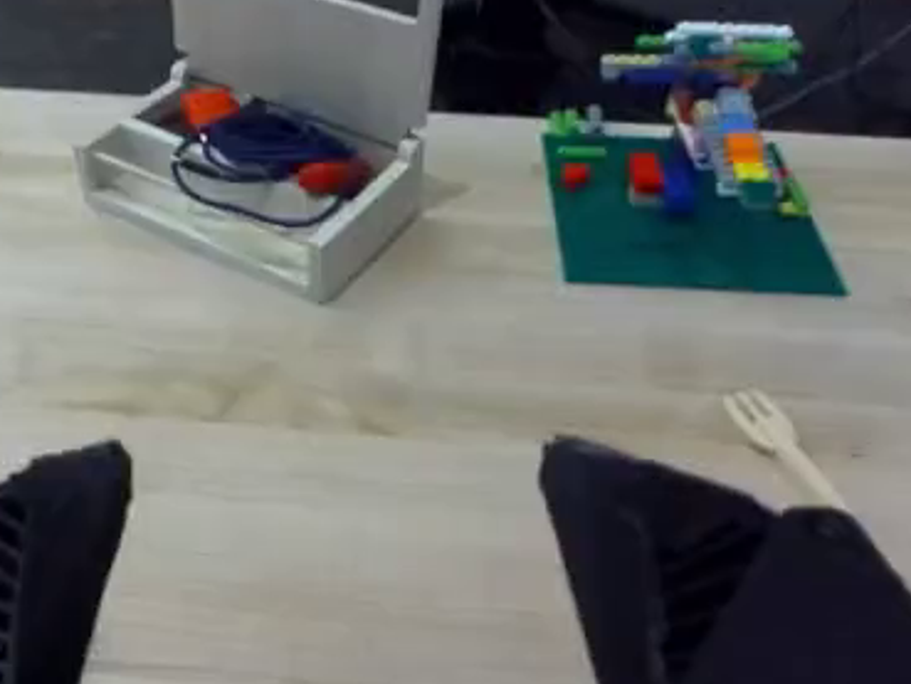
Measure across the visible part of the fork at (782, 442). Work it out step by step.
Real size ≈ 7.5 cm
Edge pixels: (734, 394), (848, 507)
Size in pixels = √((848 − 734)² + (507 − 394)²) = 161 px
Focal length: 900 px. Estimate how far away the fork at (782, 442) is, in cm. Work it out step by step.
Distance = focal length × real size ÷ size in pixels = 900 × 7.5 ÷ 161 = 41.9 cm
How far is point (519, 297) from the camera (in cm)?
51.8
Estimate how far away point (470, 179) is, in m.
0.603
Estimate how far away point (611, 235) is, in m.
0.557
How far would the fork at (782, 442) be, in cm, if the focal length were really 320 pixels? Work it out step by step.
Distance = focal length × real size ÷ size in pixels = 320 × 7.5 ÷ 161 = 14.9 cm
